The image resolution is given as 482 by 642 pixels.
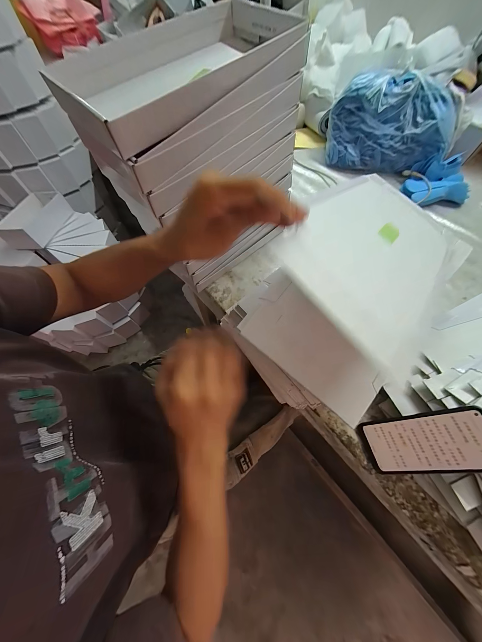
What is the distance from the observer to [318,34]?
0.695 m

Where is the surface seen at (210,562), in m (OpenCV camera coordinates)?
(-0.033, 0.265, 0.229)

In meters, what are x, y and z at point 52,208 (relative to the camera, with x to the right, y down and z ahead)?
(-0.927, -0.553, 1.024)

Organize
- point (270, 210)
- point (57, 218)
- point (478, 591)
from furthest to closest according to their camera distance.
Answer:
point (57, 218) → point (478, 591) → point (270, 210)

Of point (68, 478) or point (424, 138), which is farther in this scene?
point (424, 138)

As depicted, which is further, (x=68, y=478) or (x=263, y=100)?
(x=263, y=100)

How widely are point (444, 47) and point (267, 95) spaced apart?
915mm

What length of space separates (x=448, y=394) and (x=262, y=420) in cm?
35.0

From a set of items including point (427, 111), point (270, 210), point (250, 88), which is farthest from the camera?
point (427, 111)

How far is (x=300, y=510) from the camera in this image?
0.865 metres

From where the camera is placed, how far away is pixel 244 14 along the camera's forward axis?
0.295 m

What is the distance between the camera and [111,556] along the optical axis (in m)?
0.194

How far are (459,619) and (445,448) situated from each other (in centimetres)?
110.8

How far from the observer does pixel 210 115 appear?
244 mm

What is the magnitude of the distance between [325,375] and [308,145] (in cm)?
83.8

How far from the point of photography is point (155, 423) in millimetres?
387

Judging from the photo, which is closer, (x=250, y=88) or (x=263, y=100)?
(x=250, y=88)

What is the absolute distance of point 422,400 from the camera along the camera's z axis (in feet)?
1.087

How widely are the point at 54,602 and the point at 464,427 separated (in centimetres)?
45.3

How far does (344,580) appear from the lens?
0.770 metres

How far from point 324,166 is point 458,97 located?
0.356m

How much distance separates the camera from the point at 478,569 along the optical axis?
0.948 ft

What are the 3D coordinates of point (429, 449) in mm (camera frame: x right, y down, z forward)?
(271, 184, 299)
